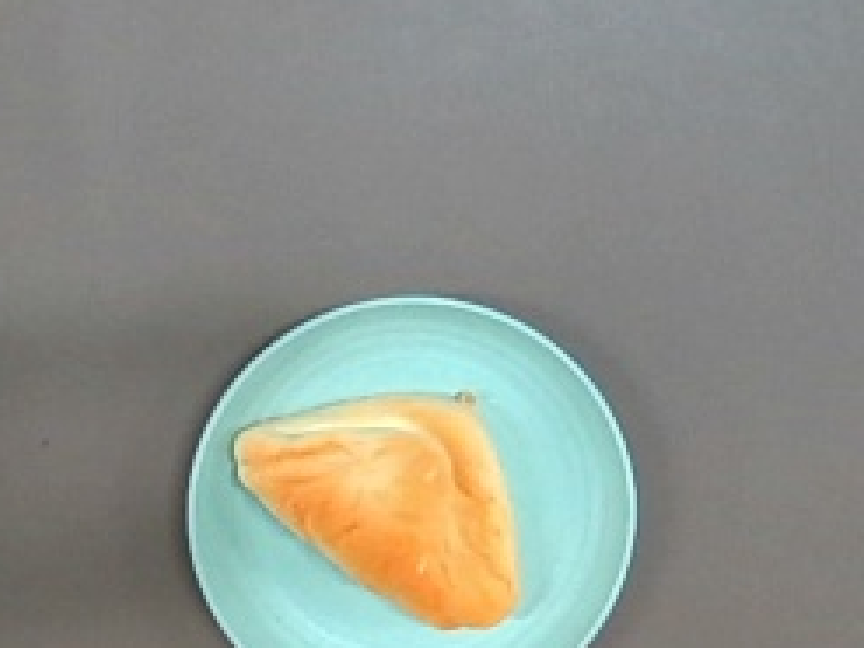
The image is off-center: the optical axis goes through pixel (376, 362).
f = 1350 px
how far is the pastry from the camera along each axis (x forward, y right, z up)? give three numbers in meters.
(0.574, 0.008, -0.060)

